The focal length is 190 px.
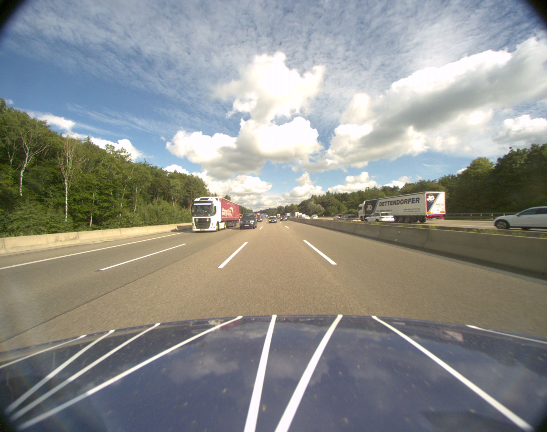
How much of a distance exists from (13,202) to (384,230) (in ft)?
142

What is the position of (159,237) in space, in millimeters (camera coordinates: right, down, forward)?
(-10486, 1949, 17911)

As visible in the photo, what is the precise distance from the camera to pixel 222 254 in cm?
881

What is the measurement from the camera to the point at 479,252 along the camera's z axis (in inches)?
229

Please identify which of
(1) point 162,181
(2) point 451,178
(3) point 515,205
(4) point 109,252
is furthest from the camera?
(2) point 451,178

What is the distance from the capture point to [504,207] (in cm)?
2880

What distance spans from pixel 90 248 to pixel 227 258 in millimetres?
10091

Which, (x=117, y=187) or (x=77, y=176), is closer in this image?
(x=77, y=176)

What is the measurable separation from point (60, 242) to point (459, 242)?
65.3ft

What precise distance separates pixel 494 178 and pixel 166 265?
47639mm

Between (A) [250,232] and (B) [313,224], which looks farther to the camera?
(B) [313,224]

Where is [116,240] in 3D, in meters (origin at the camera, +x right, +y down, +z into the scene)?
(-12.41, 1.97, 15.39)

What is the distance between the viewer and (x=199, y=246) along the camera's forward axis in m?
11.5

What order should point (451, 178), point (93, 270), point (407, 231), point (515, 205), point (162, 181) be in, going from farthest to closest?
point (451, 178)
point (162, 181)
point (515, 205)
point (407, 231)
point (93, 270)

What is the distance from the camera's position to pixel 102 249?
1151 cm

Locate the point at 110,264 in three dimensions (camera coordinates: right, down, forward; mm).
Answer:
(-6288, 1883, 7524)

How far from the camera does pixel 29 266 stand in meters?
7.49

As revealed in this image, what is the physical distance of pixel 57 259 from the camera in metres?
8.90

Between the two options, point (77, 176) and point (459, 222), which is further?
point (77, 176)

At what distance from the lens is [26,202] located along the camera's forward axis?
2637 cm

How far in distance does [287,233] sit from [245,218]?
374 inches

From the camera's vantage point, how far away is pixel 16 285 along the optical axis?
5.33 meters

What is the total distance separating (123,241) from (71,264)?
8.04 m
